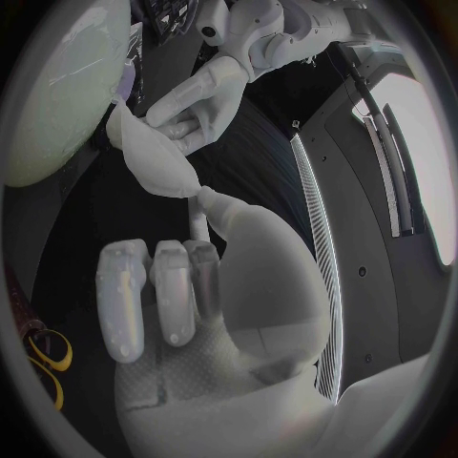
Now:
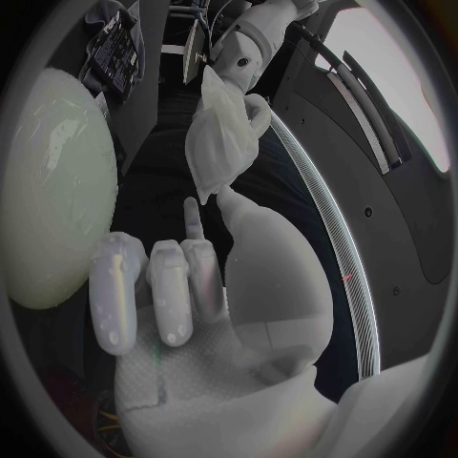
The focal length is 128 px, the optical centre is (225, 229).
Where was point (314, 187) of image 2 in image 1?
[317, 225]
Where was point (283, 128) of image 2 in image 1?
[304, 156]
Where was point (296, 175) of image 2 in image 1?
[303, 205]
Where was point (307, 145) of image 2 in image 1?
[322, 183]
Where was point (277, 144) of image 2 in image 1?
[293, 169]
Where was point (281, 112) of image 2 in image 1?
[307, 141]
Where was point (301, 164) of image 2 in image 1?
[311, 198]
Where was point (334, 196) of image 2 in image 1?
[334, 241]
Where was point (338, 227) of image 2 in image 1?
[329, 273]
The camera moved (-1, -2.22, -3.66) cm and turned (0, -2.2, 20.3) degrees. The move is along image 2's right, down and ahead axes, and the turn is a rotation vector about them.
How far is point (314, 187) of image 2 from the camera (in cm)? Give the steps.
Match in image 1: (317, 225)
Lens distortion: too large to triangulate
Depth by eye ≈ 130.6 cm
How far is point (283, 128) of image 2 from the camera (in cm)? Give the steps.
Match in image 1: (304, 156)
Lens distortion: too large to triangulate
Depth by eye ≈ 180.8 cm
